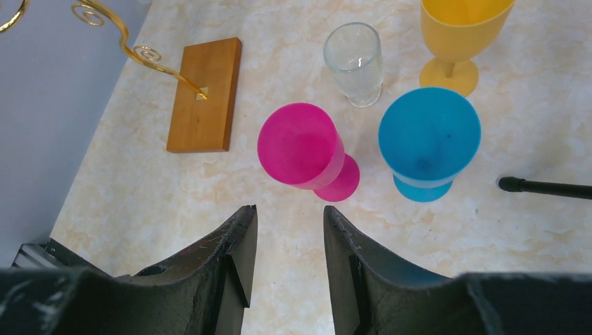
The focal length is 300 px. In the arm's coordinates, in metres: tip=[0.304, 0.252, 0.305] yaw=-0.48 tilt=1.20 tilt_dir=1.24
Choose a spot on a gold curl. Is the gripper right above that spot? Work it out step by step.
Gold curl: pixel (116, 19)
Spot straight below the gripper: (364, 246)
Offset right in the image ≈ -0.253 m
Offset up in the image ≈ 0.259 m
Image right, in the arm's axes = (cos(yaw), sin(yaw)) = (cos(-0.48), sin(-0.48)) = (0.887, -0.462)
Image up, in the arm's axes = (-sin(yaw), cos(yaw)) = (0.462, 0.887)
Move = offset right × image right + offset up × image up = -0.253 × (0.887, -0.462) + 0.259 × (0.462, 0.887) = (-0.105, 0.347) m
Goal = tip + move = (0.304, 0.252) + (-0.105, 0.347) = (0.199, 0.599) m
Distance to move = √((-0.105)² + 0.347²) = 0.363 m
Lined up (within 0.02 m)? 0.363 ≥ 0.02, so no
